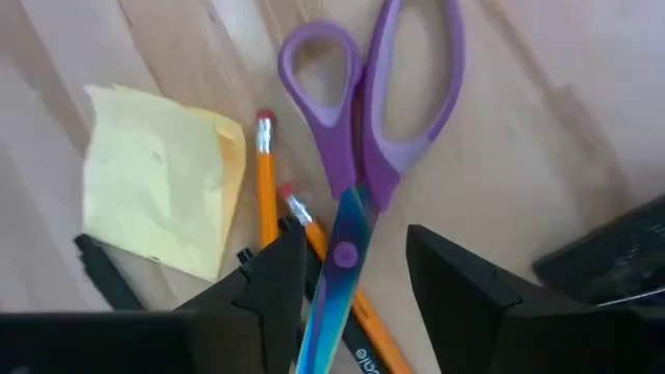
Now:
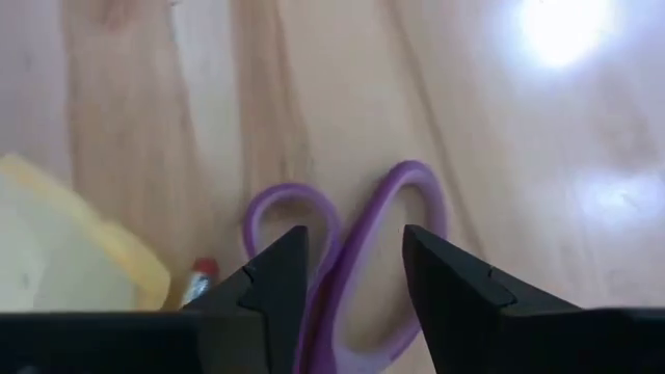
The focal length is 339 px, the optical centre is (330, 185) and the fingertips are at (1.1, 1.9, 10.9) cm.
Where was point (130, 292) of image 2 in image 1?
[221, 145]
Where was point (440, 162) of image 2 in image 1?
out of view
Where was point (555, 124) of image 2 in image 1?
out of view
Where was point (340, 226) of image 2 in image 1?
[359, 44]
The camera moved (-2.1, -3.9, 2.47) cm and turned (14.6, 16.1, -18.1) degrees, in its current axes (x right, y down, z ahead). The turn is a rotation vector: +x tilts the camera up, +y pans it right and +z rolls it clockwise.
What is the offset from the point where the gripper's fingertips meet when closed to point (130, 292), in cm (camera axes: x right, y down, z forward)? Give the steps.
In image 1: (221, 145)
Lens distortion: small
Corrected for the turn = (221, 145) rotated by (-14.6, -16.1, 18.1) degrees = (112, 179)
Parallax in y = 179 − 292 = -113 px
Pixels from centre = 179 − 185 = -6 px
Depth = (focal length × move down − pixels from centre × move ahead) ÷ parallax = (339 × (-3.9) − (-6) × 2.47) ÷ (-113) = (-1322.1 − (-14.82)) ÷ (-113) = -1307.28 ÷ (-113) = 11.6 cm
Right of the camera ≈ -7.0 cm
Down from the camera ≈ 3.7 cm
Offset = (right, down, depth) − fingertips = (-7.0, 3.7, 11.6) − (1.1, 1.9, 10.9) = (-8.1, 1.8, 0.7) cm
If I closed now, would that point be between the fingertips? no
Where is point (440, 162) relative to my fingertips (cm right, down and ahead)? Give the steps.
In image 1: out of view, so can't triangulate
Depth ≈ 14.6 cm
Right of the camera = (x − centre x) × depth ÷ focal length = (440 − 330) × 14.6 ÷ 339 = 4.7 cm
Down from the camera = (y − centre y) × depth ÷ focal length = (162 − 185) × 14.6 ÷ 339 = -1.0 cm
Offset = (right, down, depth) − fingertips = (4.7, -1.0, 14.6) − (1.1, 1.9, 10.9) = (3.6, -2.9, 3.7) cm
If I closed now, would that point be between the fingertips? no
